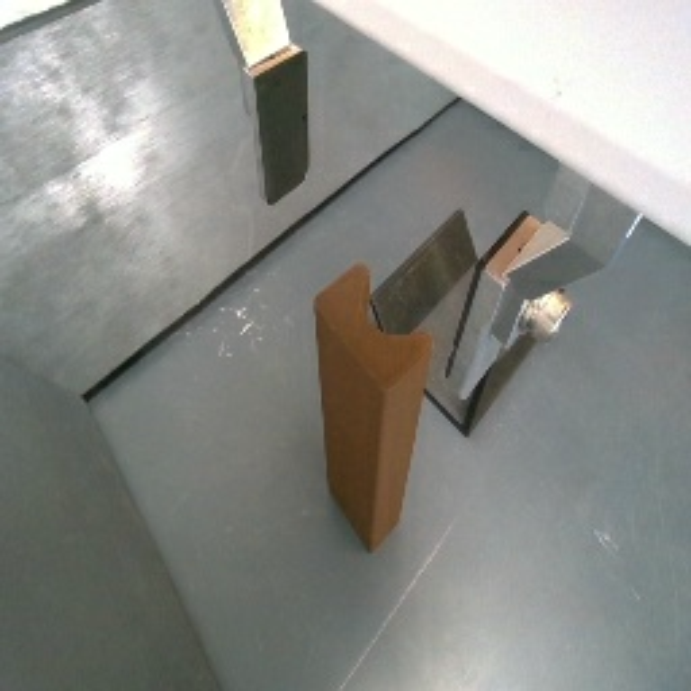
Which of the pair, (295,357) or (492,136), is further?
(492,136)

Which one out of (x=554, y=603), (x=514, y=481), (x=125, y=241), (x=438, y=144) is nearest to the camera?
(x=554, y=603)

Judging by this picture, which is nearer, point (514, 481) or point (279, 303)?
point (514, 481)

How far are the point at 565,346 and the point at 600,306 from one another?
0.054m

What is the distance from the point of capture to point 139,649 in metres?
0.228

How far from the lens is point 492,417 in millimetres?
329

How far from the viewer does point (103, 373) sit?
1.116 ft

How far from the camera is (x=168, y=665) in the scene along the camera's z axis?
9.14 inches

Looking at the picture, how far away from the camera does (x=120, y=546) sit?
264 mm

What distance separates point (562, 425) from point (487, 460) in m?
0.067

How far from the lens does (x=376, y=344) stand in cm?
17.4

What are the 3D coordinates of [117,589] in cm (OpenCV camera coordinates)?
(-12.8, 10.5, 24.3)

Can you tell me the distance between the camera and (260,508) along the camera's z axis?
299mm

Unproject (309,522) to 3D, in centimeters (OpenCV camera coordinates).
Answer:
(-2.0, 9.1, 29.4)

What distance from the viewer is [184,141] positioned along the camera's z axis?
374mm

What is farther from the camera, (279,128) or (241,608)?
(241,608)

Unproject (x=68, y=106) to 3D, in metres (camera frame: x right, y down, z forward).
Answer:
(-0.214, -0.144, 0.333)

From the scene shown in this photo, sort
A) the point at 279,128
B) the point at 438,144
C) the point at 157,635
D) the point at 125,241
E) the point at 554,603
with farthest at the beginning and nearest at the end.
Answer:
the point at 438,144 > the point at 125,241 > the point at 554,603 > the point at 157,635 > the point at 279,128

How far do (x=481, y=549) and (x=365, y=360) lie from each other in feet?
0.564

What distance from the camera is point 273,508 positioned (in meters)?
0.299

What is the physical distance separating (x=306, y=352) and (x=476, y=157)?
0.911 ft

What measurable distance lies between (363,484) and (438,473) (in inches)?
3.83

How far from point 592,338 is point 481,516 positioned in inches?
6.57
